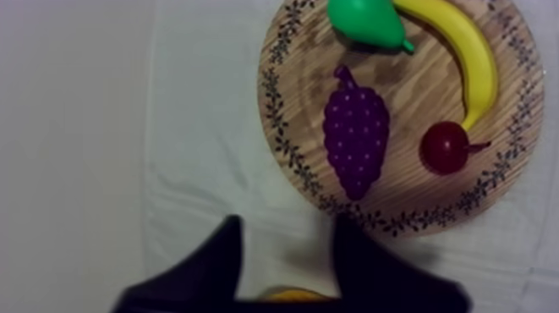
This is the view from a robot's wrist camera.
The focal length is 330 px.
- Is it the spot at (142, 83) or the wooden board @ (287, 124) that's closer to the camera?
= wooden board @ (287, 124)
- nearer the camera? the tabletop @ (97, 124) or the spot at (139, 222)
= tabletop @ (97, 124)
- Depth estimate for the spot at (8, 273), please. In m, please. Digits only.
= 0.320
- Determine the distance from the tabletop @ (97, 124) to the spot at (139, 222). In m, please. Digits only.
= 0.195
